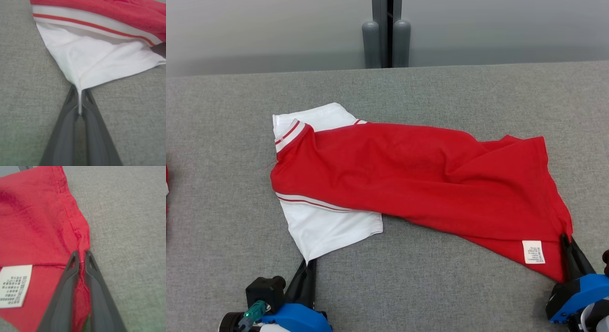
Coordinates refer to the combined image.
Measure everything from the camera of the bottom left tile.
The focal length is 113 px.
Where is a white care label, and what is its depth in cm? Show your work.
Position in the image: (10, 286)
Edge pixels: (4, 307), (18, 265)
Size in pixels = sqrt((18 - 4)^2 + (307 - 265)^2) = 44 px
Real size ≈ 3.2 cm
Depth = focal length * real size / size in pixels = 113 * 3.2 / 44 = 8.2 cm
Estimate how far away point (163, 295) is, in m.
0.074
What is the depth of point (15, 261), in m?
0.096
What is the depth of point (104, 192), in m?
0.149
